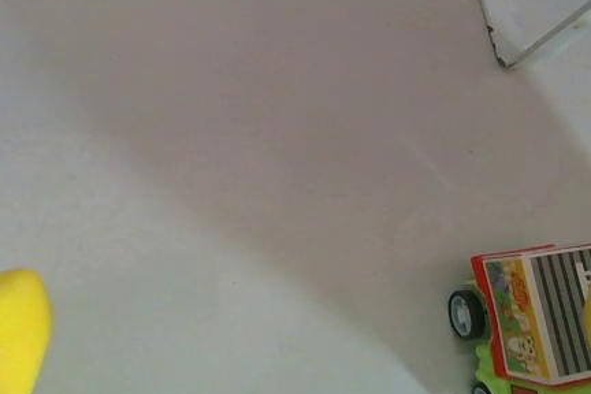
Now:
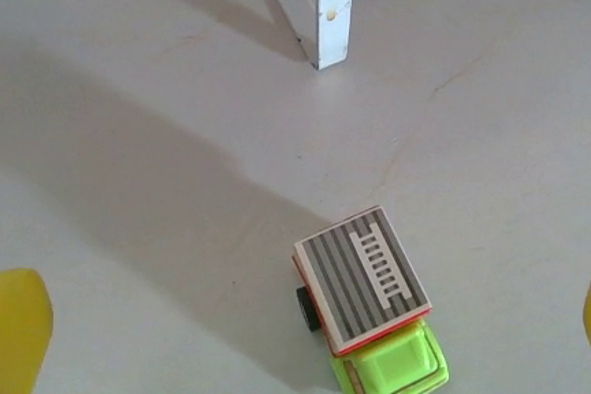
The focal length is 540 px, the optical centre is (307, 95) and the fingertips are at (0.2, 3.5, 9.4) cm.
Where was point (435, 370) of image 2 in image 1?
out of view
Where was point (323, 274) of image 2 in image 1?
[546, 296]
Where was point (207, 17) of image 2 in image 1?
out of view
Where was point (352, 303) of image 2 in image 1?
[570, 336]
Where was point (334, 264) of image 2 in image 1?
[557, 289]
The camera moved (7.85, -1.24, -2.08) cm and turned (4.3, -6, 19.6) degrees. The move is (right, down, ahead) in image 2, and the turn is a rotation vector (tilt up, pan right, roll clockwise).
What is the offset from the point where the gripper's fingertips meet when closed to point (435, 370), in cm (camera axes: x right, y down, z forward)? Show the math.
In image 1: out of view, so can't triangulate
Depth by eye ≈ 13.5 cm
Right of the camera = (x − centre x) × depth ÷ focal length = (435 − 307) × 13.5 ÷ 540 = 3.2 cm
Down from the camera = (y − centre y) × depth ÷ focal length = (370 − 95) × 13.5 ÷ 540 = 6.9 cm
From the fingertips = (right, down, depth) − fingertips = (3.2, 6.9, 13.5) − (0.2, 3.5, 9.4) = (3.0, 3.4, 4.1) cm
Would closing now pinch that exact spot? no
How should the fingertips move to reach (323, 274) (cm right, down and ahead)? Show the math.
In image 1: (546, 296)
Lens distortion: small
Without the rotation = (546, 296) rotated by (-4.3, 6, -19.6) degrees = (691, 245)
Disparity in x = 691 − 323 = 368 px
Pixels from centre = 691 − 307 = 384 px
Depth = (focal length × move right − pixels from centre × move ahead) ÷ disparity = (540 × 7.85 − 384 × (-2.08)) ÷ 368 = (4239 − (-798.72)) ÷ 368 = 5037.72 ÷ 368 = 13.7 cm
Right of the camera = (x − centre x) × depth ÷ focal length = (323 − 307) × 13.7 ÷ 540 = 0.4 cm
Down from the camera = (y − centre y) × depth ÷ focal length = (274 − 95) × 13.7 ÷ 540 = 4.5 cm
From the fingertips = (right, down, depth) − fingertips = (0.4, 4.5, 13.7) − (0.2, 3.5, 9.4) = (0.2, 1.0, 4.3) cm
Would closing now pinch that exact spot? no
